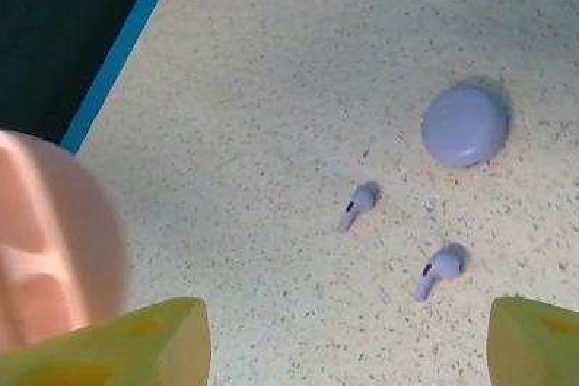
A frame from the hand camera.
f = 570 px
If this photo were flipped vertically, which side would the lavender earbuds at 438,268 be on, left or right?
Answer:
right
A hand reaching in from which edge of the photo is more likely to knock the closed lavender case at 467,123, left or right?
Answer:
right
